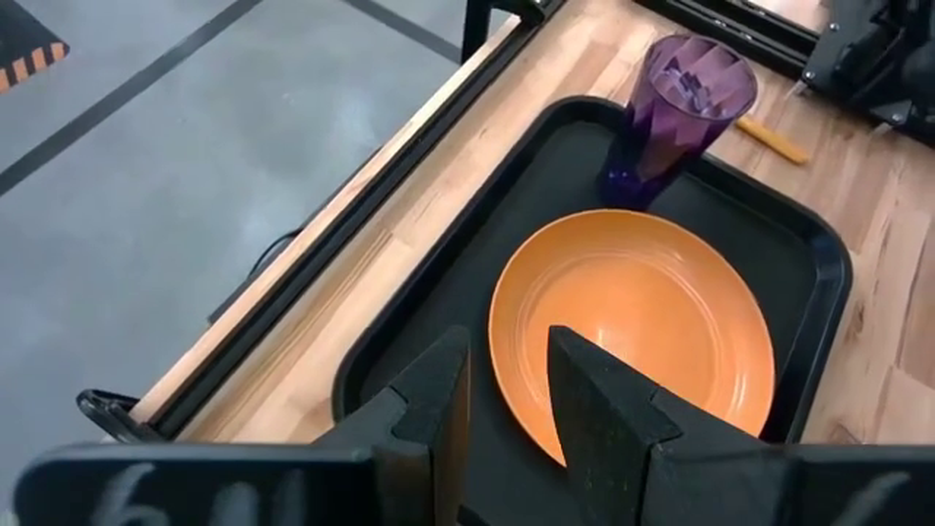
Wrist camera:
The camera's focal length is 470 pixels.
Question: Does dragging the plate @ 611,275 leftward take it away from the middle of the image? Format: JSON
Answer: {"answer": "no"}

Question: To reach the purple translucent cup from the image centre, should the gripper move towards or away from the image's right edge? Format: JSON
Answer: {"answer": "towards"}

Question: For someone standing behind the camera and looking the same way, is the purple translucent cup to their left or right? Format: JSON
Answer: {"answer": "right"}

